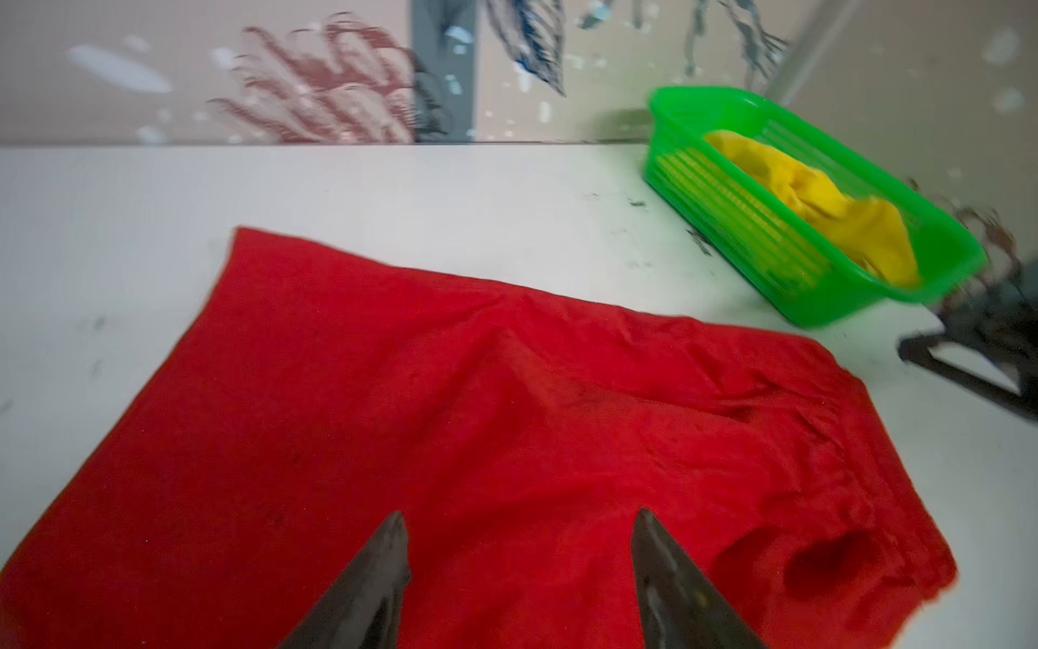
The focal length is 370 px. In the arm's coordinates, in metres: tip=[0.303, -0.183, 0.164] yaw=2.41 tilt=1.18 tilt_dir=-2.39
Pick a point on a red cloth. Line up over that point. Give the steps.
Red cloth: at (358, 388)
Going straight down, the gripper lands at: (459, 593)
Offset right in the image: about -0.082 m
Offset up in the image: about 0.113 m
Image right, in the arm's axes = (cos(yaw), sin(yaw)) = (cos(2.41), sin(2.41)) = (-0.744, 0.668)
Image up, in the arm's axes = (-sin(yaw), cos(yaw)) = (-0.668, -0.744)
Move = offset right * image right + offset up * image up = -0.082 * (-0.744, 0.668) + 0.113 * (-0.668, -0.744) = (-0.014, -0.139) m
New position = tip + move = (0.303, -0.183) + (-0.014, -0.139) = (0.289, -0.322) m
Distance to move = sqrt((-0.014)^2 + (-0.139)^2) = 0.140 m
Already lined up (within 0.02 m)? 0.140 >= 0.02, so no
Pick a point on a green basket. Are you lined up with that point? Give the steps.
Green basket: at (805, 276)
Going straight down, the gripper lands at: (459, 593)
Offset right in the image: about 0.328 m
Offset up in the image: about 0.249 m
Image right, in the arm's axes = (cos(yaw), sin(yaw)) = (cos(2.41), sin(2.41)) = (-0.744, 0.668)
Image up, in the arm's axes = (-sin(yaw), cos(yaw)) = (-0.668, -0.744)
Move = offset right * image right + offset up * image up = 0.328 * (-0.744, 0.668) + 0.249 * (-0.668, -0.744) = (-0.410, 0.034) m
New position = tip + move = (0.303, -0.183) + (-0.410, 0.034) = (-0.107, -0.149) m
Distance to move = sqrt((-0.410)^2 + 0.034^2) = 0.411 m
Lined up (within 0.02 m)? 0.411 >= 0.02, so no
